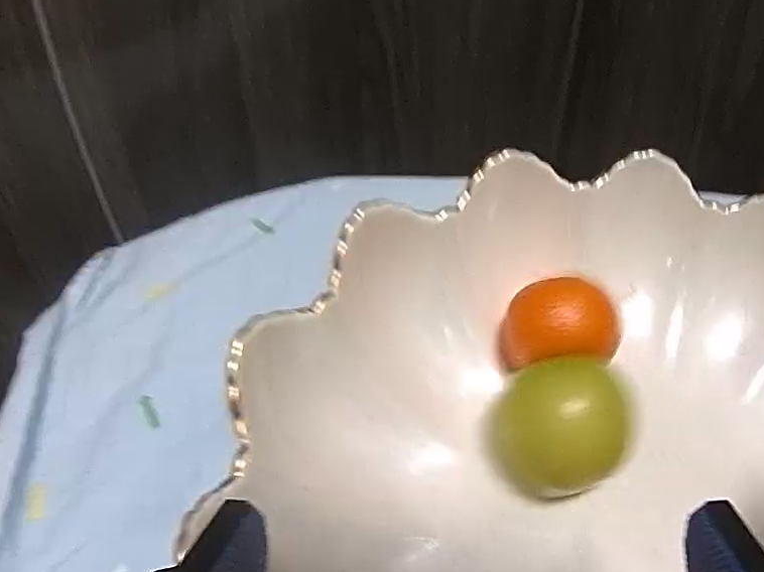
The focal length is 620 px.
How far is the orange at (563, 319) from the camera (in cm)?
22.8
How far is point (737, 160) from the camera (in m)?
0.483
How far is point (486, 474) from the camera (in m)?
0.224
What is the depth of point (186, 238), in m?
0.286
